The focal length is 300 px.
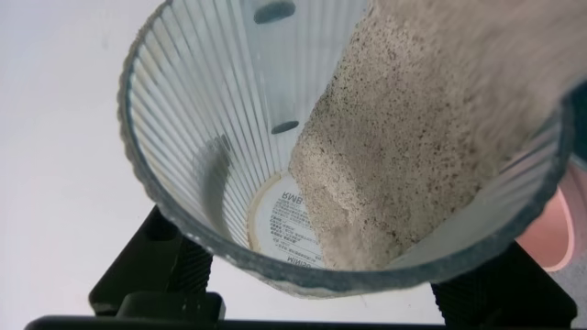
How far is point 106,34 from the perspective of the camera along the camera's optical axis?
0.299 meters

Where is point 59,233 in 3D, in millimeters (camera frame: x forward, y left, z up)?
(342, 266, -81)

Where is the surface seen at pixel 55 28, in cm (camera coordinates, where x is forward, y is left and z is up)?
(29.9, 23.7, 13.8)

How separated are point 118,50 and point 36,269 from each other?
0.276 m

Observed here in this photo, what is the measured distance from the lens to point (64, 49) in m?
0.302

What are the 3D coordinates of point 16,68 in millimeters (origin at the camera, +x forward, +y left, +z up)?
(305, 281, 99)

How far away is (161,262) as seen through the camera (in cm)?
7.2

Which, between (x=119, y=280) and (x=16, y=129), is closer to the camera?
(x=119, y=280)

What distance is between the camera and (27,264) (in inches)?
13.65

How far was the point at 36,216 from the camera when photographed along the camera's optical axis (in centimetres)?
33.5

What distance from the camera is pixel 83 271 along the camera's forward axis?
35.7cm

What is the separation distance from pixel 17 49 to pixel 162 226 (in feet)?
1.164

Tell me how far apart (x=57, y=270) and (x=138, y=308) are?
39.4 cm

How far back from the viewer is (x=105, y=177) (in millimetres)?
331

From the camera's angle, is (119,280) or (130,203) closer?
(119,280)

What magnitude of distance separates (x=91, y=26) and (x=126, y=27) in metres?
0.037

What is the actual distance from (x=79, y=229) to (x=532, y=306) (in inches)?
16.13

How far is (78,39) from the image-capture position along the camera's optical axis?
300 mm

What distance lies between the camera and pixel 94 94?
31.2cm

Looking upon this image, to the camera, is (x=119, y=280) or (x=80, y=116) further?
(x=80, y=116)

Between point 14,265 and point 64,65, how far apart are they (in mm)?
244
